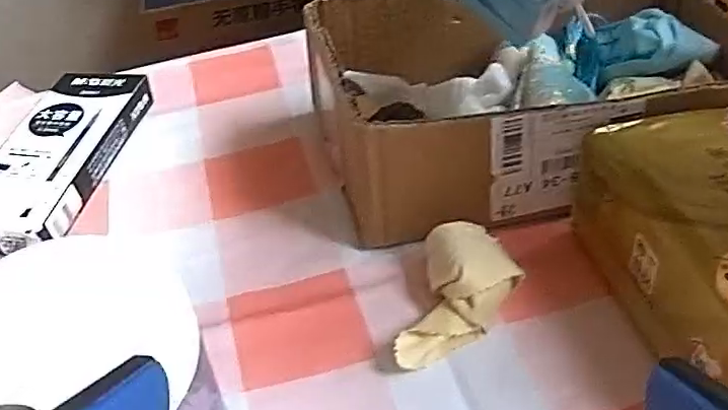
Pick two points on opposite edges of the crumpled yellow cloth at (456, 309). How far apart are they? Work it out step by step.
Actual span ≈ 6.0 cm
Edge pixels: (441, 359), (483, 227)
Apparent span = √((483 − 441)² + (359 − 227)²) = 139 px
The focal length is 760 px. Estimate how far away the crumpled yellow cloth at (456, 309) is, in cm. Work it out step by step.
Depth = focal length × actual span ÷ apparent span = 760 × 6.0 ÷ 139 = 32.8 cm
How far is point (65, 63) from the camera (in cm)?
127.1
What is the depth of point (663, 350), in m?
0.282
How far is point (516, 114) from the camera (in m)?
0.320
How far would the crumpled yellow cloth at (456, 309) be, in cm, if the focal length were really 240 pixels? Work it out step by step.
Depth = focal length × actual span ÷ apparent span = 240 × 6.0 ÷ 139 = 10.4 cm
